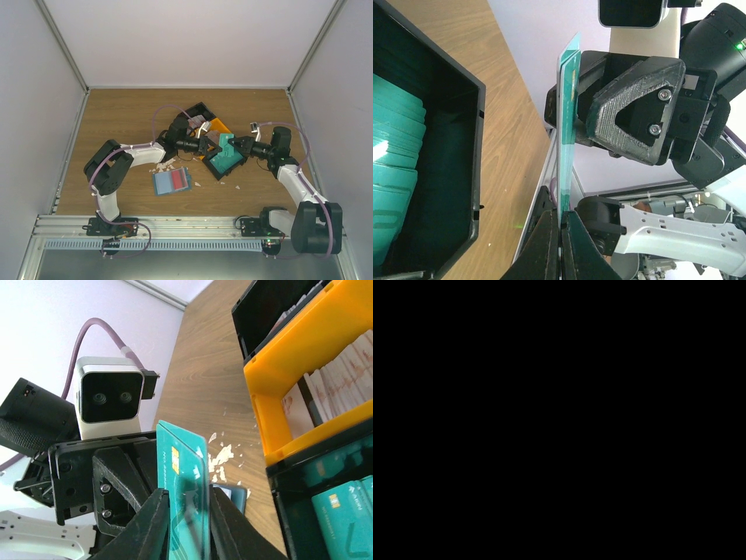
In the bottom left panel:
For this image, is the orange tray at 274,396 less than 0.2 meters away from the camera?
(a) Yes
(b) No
(b) No
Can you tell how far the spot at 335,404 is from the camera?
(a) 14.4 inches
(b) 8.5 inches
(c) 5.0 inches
(b) 8.5 inches
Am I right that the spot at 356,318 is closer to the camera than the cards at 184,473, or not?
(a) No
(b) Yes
(a) No
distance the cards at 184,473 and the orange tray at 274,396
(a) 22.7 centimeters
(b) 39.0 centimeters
(a) 22.7 centimeters
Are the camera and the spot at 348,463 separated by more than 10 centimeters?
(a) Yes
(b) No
(a) Yes
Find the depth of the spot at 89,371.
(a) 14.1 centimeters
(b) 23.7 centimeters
(a) 14.1 centimeters
